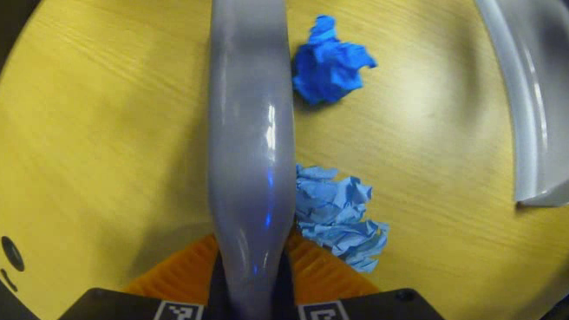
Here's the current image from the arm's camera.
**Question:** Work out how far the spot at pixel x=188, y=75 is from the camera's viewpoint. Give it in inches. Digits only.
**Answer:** 6.0

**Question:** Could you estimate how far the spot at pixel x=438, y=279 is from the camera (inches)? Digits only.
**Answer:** 5.8

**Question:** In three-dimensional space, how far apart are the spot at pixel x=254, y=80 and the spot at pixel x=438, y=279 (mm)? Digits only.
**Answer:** 178

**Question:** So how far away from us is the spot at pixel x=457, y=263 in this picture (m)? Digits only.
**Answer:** 0.145

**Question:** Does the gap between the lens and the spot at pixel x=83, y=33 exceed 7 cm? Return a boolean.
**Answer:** true

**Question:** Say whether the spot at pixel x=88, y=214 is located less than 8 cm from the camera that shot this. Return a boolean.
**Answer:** false

